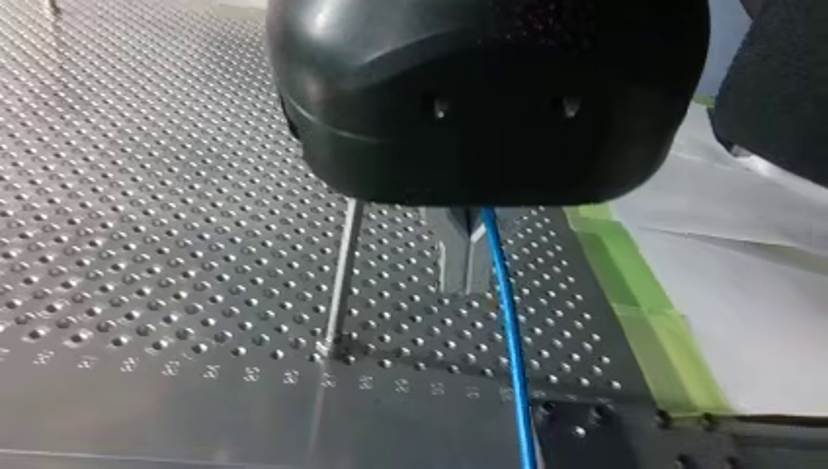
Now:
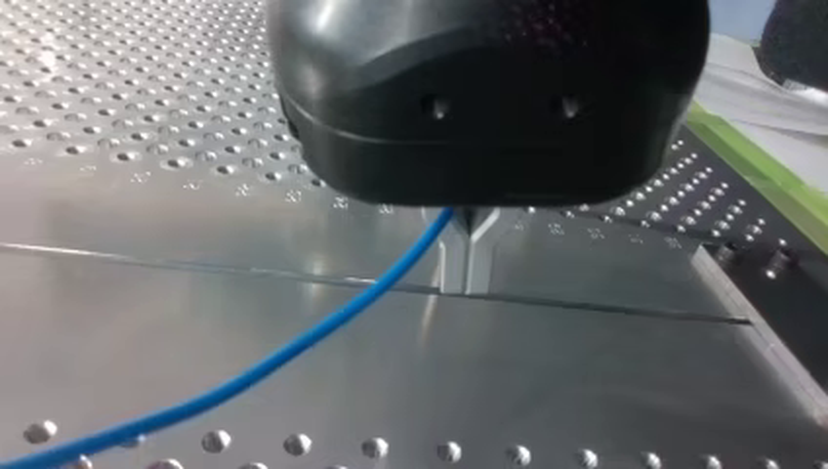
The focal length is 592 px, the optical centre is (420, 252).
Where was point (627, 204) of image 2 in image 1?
[482, 348]
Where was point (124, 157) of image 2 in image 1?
[38, 332]
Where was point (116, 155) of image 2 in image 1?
[31, 331]
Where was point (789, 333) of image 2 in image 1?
out of view
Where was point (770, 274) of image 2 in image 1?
[580, 431]
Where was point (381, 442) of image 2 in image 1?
out of view
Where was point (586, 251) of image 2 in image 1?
[421, 410]
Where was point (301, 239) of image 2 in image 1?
[167, 417]
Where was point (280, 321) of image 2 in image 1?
out of view
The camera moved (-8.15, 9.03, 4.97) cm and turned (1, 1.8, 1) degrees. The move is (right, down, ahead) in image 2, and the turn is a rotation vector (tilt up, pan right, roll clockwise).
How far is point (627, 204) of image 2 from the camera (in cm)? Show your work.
In image 1: (482, 348)
Lens distortion: small
Without the rotation = (482, 348) rotated by (-1, -1.8, -1) degrees = (465, 357)
Disparity in x = 465 - 627 = -162 px
Pixels from centre = 465 - 420 = 45 px
Depth = (focal length × move right - pixels from centre × move ahead) / disparity = (592 × (-8.15) - 45 × 4.97) / (-162) = (-4824.8 - 223.65) / (-162) = -5048.45 / (-162) = 31.2 cm
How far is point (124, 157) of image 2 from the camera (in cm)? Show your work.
In image 1: (38, 332)
Lens distortion: small
Without the rotation = (38, 332) rotated by (-1, -1.8, -1) degrees = (12, 351)
Disparity in y = 351 - 157 = 194 px
Pixels from centre = 351 - 252 = 99 px
Depth = (focal length × move down - pixels from centre × move ahead) / disparity = (592 × 9.03 - 99 × 4.97) / 194 = (5345.76 - 492.03) / 194 = 4853.73 / 194 = 25.0 cm
